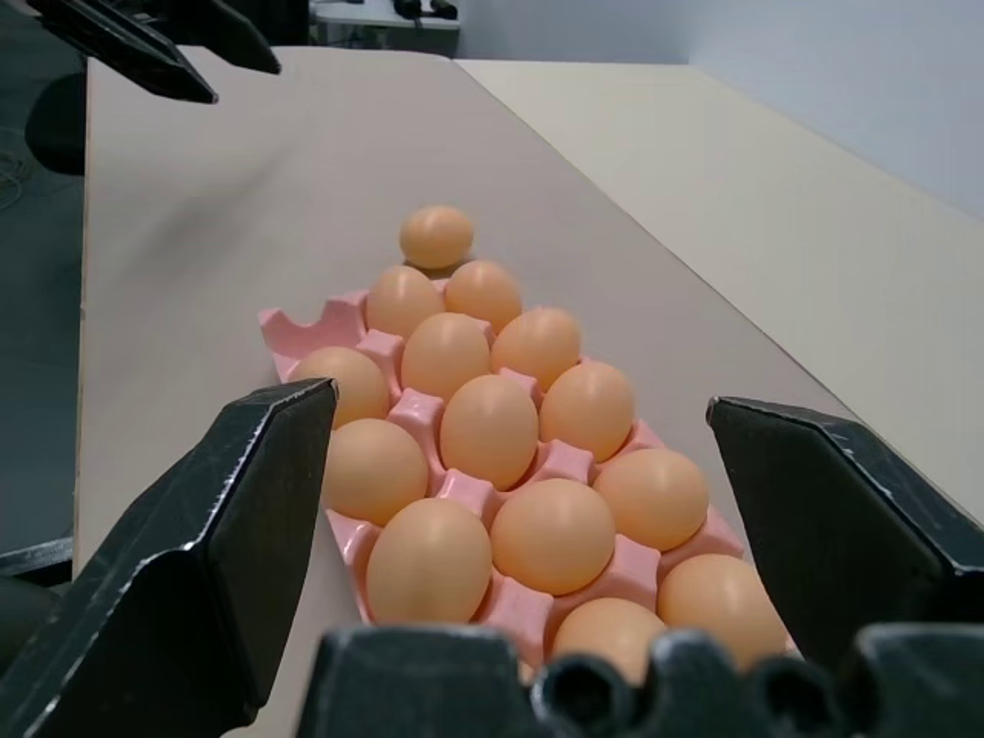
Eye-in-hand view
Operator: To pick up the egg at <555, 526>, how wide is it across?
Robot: 1.5 inches
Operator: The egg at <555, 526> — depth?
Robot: 7.8 inches
